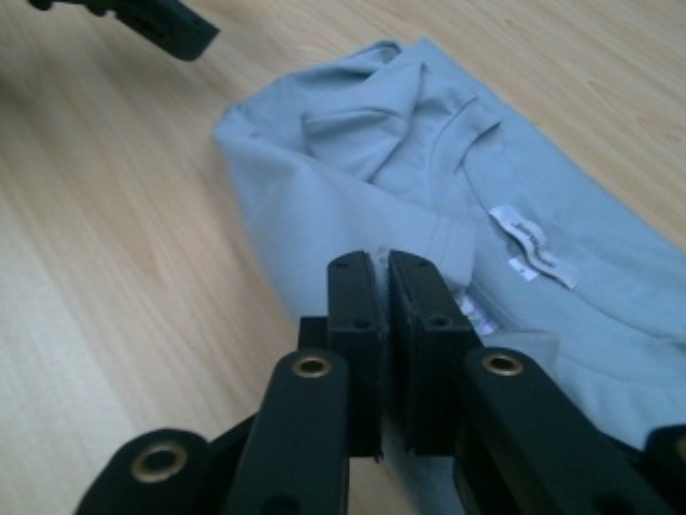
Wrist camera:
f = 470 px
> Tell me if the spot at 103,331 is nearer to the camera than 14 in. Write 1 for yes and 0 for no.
1
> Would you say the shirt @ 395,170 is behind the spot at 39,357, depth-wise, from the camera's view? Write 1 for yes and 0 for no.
1
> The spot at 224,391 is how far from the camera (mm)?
Roughly 188 mm from the viewpoint.
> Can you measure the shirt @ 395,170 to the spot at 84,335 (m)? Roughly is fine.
Close to 0.16 m.
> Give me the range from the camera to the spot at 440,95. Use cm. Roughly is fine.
About 25 cm.
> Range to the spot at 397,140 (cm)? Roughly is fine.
It's about 23 cm away.
